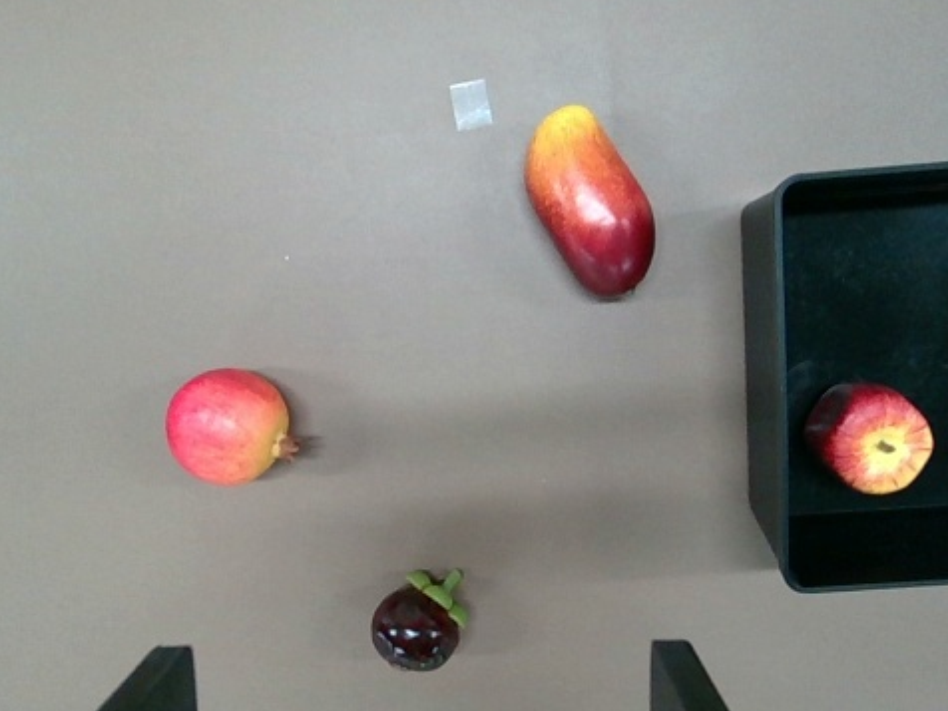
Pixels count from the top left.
Horizontal direction for moving the apple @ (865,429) to the red-yellow mango-like fruit @ (586,196)? (left/right) Left.
In the image, is the apple up or down from the red-yellow mango-like fruit @ (586,196)? Down.
Can you confirm whether the red-yellow mango-like fruit @ (586,196) is narrower than 30 millimetres? Write 1 for yes and 0 for no. 0
